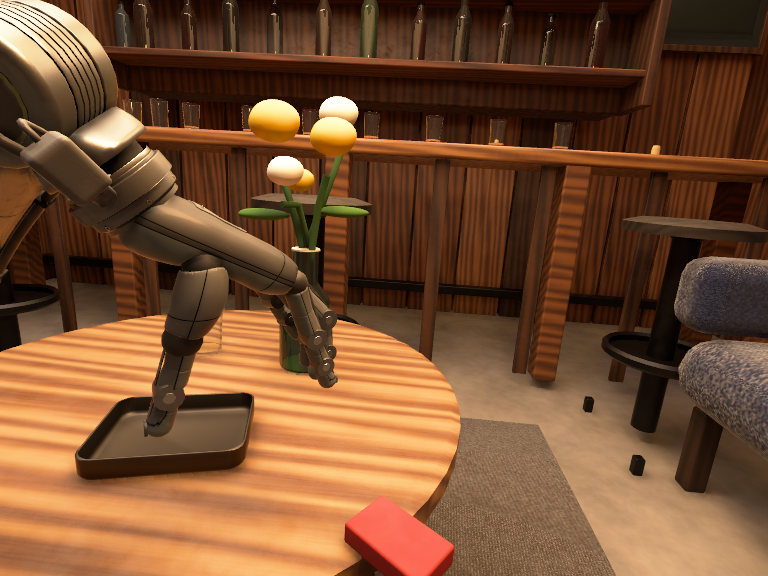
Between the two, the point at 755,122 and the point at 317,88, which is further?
the point at 755,122

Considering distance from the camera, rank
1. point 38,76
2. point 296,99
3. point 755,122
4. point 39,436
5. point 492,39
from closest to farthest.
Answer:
point 38,76
point 39,436
point 492,39
point 296,99
point 755,122

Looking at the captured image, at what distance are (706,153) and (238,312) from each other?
2.948 meters

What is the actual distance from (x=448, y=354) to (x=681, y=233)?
4.046ft

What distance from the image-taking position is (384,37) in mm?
2255

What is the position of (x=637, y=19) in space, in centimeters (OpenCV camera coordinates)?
(130.7, -138.4, 212.5)

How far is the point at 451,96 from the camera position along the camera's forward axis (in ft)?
7.543

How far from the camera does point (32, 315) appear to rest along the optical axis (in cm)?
236.5

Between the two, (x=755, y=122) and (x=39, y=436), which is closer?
(x=39, y=436)

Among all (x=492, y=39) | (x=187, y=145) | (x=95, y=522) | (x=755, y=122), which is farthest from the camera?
(x=755, y=122)

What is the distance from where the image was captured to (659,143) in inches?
100.88

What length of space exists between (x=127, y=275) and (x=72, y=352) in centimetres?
123.4

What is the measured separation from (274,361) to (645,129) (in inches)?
109.37

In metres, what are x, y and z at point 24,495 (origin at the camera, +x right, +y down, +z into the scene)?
(-0.373, 0.215, 0.428)

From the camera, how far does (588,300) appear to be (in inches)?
108.59

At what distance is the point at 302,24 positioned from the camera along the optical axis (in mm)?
2270

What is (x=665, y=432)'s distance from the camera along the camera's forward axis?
1562mm

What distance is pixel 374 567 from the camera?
40.3 cm

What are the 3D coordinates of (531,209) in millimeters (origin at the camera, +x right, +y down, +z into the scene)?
(970, -516, 2711)

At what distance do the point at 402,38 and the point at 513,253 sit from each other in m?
1.470

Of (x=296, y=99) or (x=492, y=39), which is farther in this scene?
(x=296, y=99)

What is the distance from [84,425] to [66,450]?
0.055 meters

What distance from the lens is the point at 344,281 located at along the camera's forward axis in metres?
1.781
